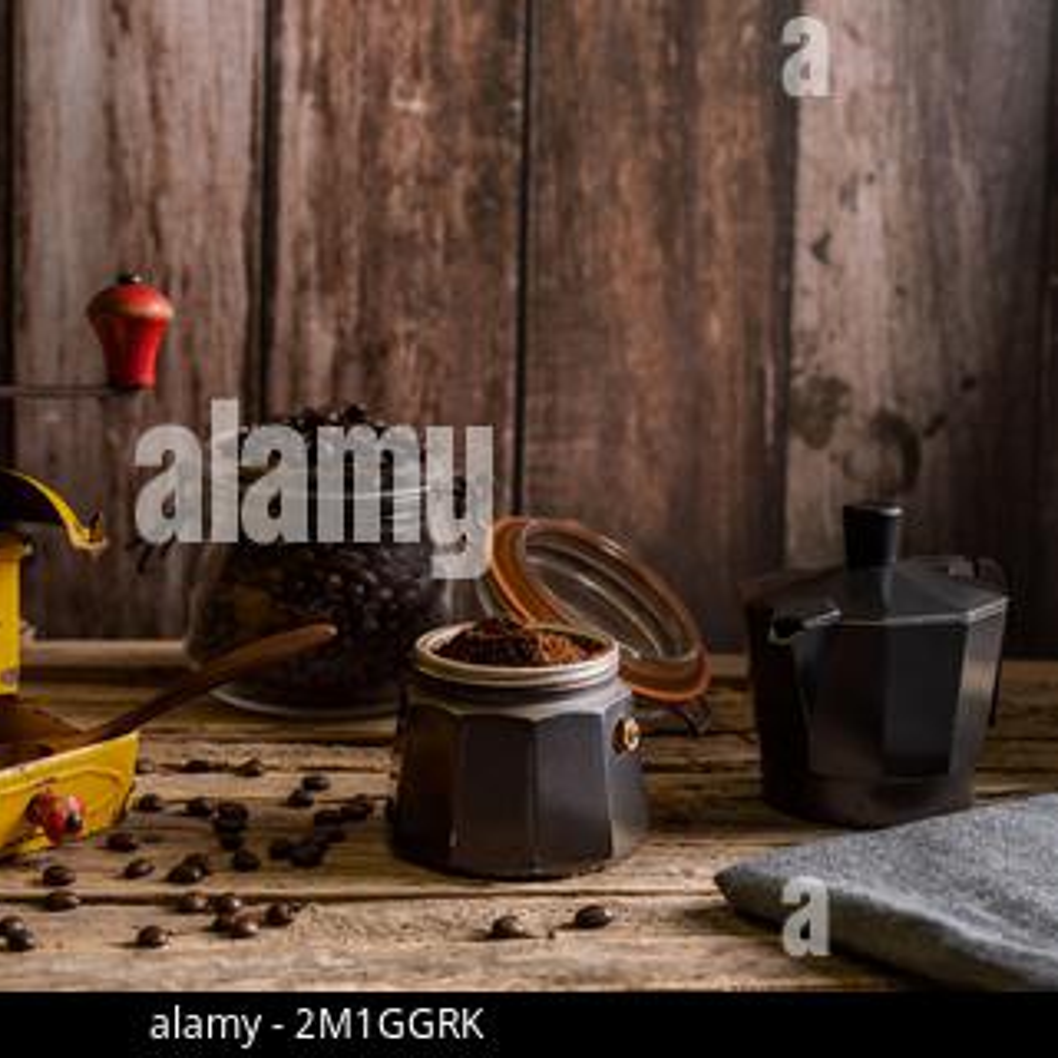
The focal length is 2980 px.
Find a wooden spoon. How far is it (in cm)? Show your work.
Location: (186, 689)
Edge pixels: (4, 758), (335, 626)
Span in pixels = sqrt((335 - 4)**2 + (758 - 626)**2) = 356 px
True span ~ 13.0 cm
Distance = focal length * true span / span in pixels = 2980 * 13.0 / 356 = 108.8 cm
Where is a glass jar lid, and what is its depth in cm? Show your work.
Location: (600, 603)
Edge pixels: (494, 530), (709, 676)
Span in pixels = sqrt((709 - 494)**2 + (676 - 530)**2) = 260 px
True span ~ 10.9 cm
Distance = focal length * true span / span in pixels = 2980 * 10.9 / 260 = 124.9 cm
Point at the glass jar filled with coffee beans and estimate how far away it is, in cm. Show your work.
Location: (325, 583)
Edge pixels: (276, 712), (385, 424)
Span in pixels = sqrt((385 - 276)**2 + (712 - 424)**2) = 308 px
True span ~ 12.6 cm
Distance = focal length * true span / span in pixels = 2980 * 12.6 / 308 = 121.9 cm
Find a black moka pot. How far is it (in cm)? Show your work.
Location: (874, 679)
Edge pixels: (844, 824), (900, 510)
Span in pixels = sqrt((900 - 844)**2 + (824 - 510)**2) = 319 px
True span ~ 11.8 cm
Distance = focal length * true span / span in pixels = 2980 * 11.8 / 319 = 110.2 cm
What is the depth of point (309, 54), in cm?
135.4
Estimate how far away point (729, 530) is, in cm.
140.5
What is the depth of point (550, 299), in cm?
137.6
